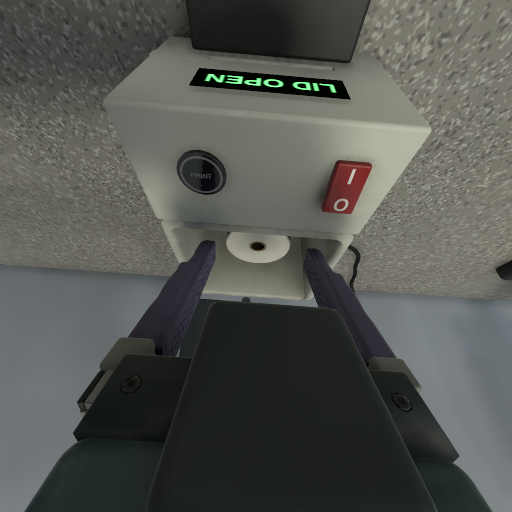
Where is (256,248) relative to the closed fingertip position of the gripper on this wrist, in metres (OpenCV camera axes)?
(-0.003, -0.006, 0.037)

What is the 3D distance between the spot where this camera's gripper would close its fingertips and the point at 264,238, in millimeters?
25

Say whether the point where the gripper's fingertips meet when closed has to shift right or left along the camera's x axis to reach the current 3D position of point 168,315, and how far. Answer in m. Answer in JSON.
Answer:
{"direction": "left", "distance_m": 0.040}

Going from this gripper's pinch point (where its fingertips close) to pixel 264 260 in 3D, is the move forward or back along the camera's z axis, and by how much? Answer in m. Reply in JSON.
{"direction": "forward", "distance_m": 0.050}

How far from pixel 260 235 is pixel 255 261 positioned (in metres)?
0.04

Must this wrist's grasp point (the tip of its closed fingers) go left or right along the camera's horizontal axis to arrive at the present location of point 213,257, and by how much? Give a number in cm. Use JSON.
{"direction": "left", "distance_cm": 3.5}

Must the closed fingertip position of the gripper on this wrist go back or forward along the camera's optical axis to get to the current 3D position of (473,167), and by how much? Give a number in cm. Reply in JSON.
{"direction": "forward", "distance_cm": 2.6}

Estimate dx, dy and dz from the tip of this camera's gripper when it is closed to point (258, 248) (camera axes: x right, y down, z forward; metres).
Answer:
(-0.001, -0.006, 0.037)

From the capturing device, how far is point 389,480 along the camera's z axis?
2.4cm

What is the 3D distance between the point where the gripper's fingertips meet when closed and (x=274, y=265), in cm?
8.2

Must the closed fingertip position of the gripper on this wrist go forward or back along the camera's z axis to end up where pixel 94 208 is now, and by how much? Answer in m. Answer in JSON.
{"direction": "forward", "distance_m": 0.098}

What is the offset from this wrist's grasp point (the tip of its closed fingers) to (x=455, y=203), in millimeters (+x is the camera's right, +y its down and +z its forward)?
(211, -55, 61)

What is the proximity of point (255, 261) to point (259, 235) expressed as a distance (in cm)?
4.3

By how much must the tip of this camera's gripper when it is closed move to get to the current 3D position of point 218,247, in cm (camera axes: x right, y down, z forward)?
(-4.9, -0.9, 8.9)

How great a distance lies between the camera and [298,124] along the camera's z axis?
0.08 metres

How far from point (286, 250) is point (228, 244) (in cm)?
5.5

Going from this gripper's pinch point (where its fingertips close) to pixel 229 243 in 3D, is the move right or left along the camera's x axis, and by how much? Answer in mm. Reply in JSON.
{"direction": "left", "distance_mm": 28}

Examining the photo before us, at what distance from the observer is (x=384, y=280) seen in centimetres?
37.8

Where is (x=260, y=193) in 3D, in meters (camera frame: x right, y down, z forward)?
(0.002, -0.033, 0.114)

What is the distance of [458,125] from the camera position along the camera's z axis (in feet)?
0.55
